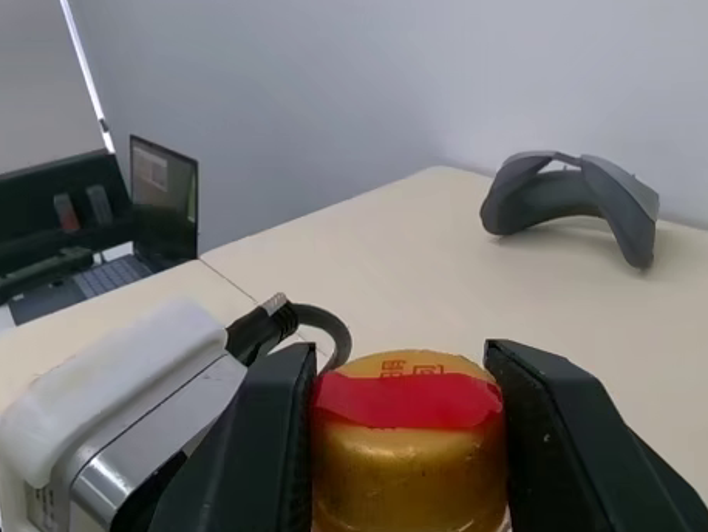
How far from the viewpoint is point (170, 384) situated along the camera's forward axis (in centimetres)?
10.9

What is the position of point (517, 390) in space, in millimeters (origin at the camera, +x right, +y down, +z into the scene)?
(22, 17, 82)

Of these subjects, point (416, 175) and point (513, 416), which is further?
point (416, 175)

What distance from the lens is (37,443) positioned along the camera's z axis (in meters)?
0.10

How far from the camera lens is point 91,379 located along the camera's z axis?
0.339ft

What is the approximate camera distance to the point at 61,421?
9.6cm

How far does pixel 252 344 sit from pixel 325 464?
5.6 centimetres

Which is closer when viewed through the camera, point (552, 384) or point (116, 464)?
point (552, 384)

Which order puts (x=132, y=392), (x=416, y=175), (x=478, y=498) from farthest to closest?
(x=416, y=175) > (x=132, y=392) > (x=478, y=498)

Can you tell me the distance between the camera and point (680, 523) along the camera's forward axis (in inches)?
2.37

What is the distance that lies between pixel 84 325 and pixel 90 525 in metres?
0.58

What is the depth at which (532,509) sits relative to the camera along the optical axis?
75 millimetres

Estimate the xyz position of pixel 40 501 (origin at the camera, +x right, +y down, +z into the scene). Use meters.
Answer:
(-0.054, 0.041, 0.101)

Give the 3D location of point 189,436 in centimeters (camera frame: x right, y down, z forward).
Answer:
(-2.9, 3.0, 10.4)

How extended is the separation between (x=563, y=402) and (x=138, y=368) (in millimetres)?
73

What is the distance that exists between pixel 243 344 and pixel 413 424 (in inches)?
2.39

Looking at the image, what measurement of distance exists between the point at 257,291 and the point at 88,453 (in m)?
0.54

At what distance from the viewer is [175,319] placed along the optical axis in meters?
0.12

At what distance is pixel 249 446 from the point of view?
6.6 cm

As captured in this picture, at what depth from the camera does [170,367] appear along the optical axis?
110mm

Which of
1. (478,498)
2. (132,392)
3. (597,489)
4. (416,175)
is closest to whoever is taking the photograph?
(597,489)

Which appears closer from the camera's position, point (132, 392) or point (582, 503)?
point (582, 503)

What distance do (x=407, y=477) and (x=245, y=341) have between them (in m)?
0.07
